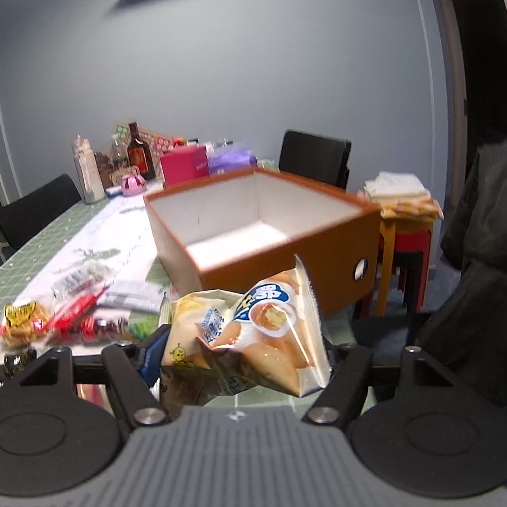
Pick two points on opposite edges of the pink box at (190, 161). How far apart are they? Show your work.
Physical span ≈ 14.7 cm
Edges: (162, 169), (206, 158)
Span in pixels = √((206 − 162)² + (169 − 158)²) = 45 px
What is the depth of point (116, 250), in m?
0.586
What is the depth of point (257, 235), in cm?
54.5
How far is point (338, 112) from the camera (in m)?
1.067
